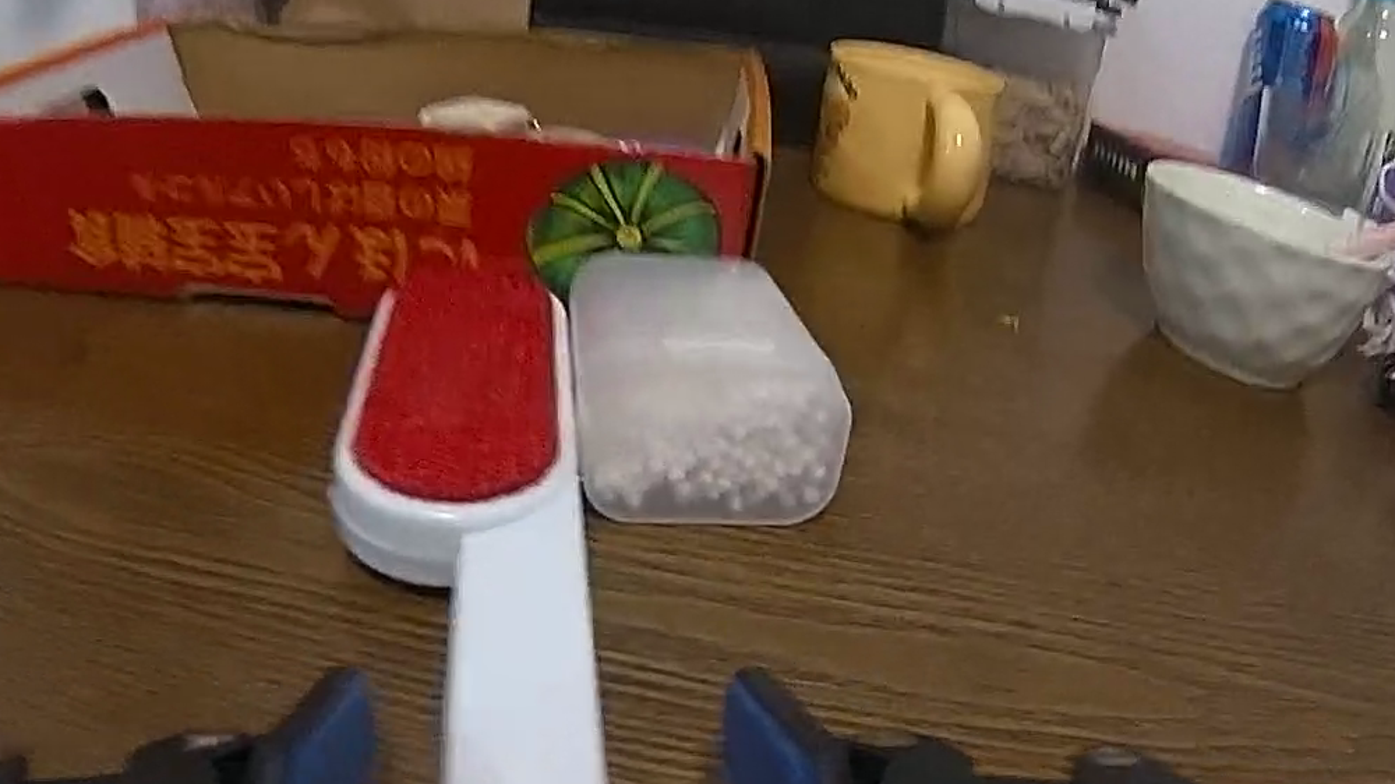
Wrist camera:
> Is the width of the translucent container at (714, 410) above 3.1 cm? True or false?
true
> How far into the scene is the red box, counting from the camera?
Roughly 32.3 cm.
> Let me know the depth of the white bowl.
I'd say 33.2 cm.
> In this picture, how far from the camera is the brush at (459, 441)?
That's 23.2 cm.
